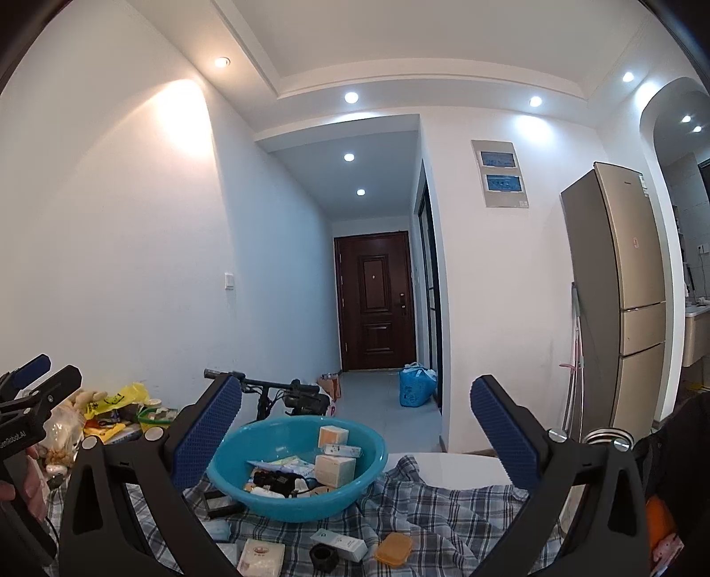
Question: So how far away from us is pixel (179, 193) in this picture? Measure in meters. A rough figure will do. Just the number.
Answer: 1.0

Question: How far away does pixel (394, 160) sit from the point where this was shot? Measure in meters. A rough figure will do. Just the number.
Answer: 2.4

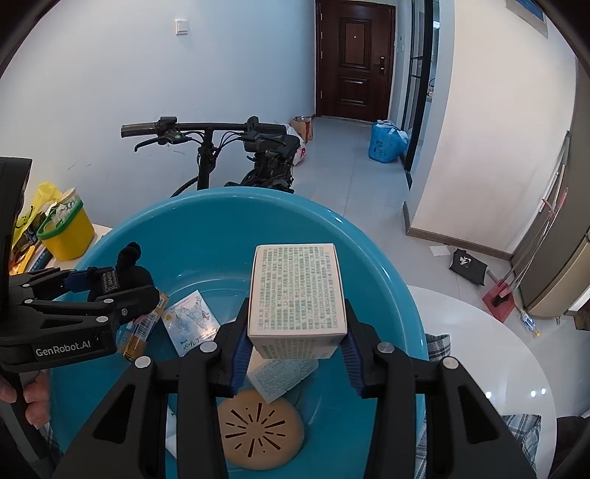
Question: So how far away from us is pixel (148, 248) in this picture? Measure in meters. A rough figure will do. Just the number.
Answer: 0.2

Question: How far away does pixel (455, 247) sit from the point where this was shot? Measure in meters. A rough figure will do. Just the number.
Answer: 1.3

